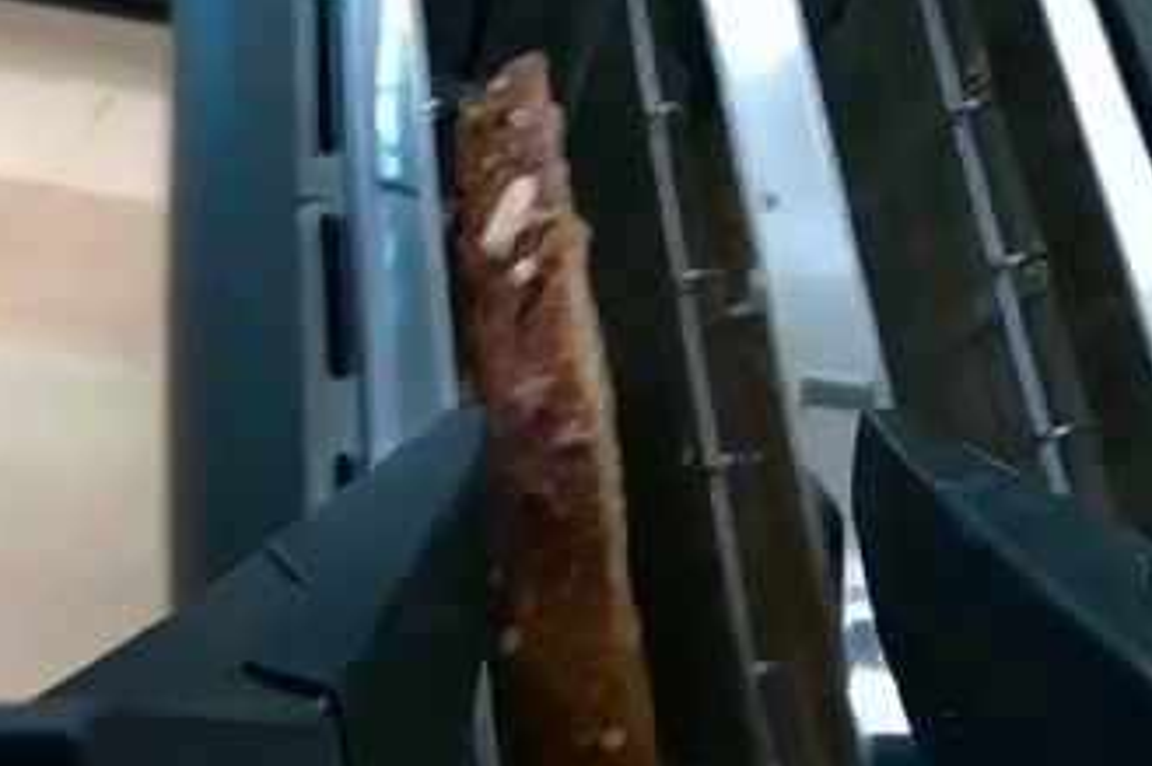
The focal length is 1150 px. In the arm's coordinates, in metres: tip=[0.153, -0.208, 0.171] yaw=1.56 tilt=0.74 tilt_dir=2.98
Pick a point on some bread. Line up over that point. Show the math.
Bread: at (572, 655)
Going straight down, the gripper lands at: (529, 635)
Offset right in the picture ≈ -0.010 m (as if seen from straight overhead; perspective puts the point's pixel right of the landing spot)
Offset up in the picture ≈ -0.015 m
Picture right, in the arm's axes = (cos(yaw), sin(yaw)) = (cos(1.56), sin(1.56)) = (0.011, 1.000)
Picture up, in the arm's axes = (-sin(yaw), cos(yaw)) = (-1.000, 0.011)
Move = offset right × picture right + offset up × picture up = -0.010 × (0.011, 1.000) + (-0.015) × (-1.000, 0.011) = (0.015, -0.010) m
Goal = tip + move = (0.153, -0.208) + (0.015, -0.010) = (0.168, -0.218) m
Distance to move = √(0.015² + (-0.010)²) = 0.018 m
Already lined up (within 0.02 m)? 0.018 < 0.02, so yes
